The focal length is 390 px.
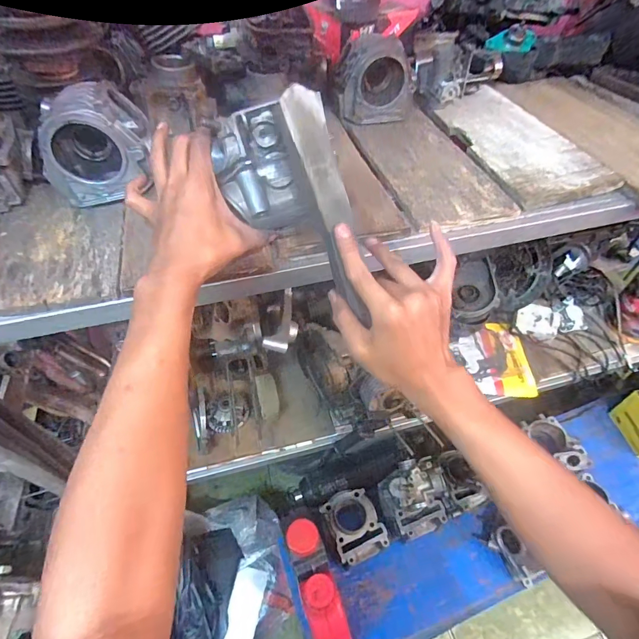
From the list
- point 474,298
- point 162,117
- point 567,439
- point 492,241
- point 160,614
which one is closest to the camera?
point 160,614

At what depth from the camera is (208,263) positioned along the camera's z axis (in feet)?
1.182

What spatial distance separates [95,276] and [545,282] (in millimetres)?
1041

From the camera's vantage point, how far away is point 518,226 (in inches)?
20.78

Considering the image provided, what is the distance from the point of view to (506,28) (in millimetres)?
779

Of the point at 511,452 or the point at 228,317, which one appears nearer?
the point at 511,452

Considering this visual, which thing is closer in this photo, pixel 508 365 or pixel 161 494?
pixel 161 494

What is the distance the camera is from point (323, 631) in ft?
1.918

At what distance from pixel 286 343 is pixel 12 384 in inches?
19.46

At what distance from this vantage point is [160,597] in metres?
0.255

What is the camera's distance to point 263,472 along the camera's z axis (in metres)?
1.334

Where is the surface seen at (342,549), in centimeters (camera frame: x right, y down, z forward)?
(4.3, 43.4, 74.6)

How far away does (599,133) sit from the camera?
2.095ft

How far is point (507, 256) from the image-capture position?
1124mm

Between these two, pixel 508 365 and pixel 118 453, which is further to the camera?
pixel 508 365

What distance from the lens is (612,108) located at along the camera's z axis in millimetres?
721

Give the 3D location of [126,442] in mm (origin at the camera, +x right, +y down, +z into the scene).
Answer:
(-136, 86, 277)

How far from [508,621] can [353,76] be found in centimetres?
139.8

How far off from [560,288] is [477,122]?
2.154 ft

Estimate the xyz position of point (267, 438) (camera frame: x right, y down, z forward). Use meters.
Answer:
(-0.122, 0.281, 0.935)

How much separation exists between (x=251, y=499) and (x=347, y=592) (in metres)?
0.445

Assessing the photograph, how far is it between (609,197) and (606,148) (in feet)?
0.375

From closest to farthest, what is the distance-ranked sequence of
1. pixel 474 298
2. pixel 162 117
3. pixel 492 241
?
1. pixel 492 241
2. pixel 162 117
3. pixel 474 298
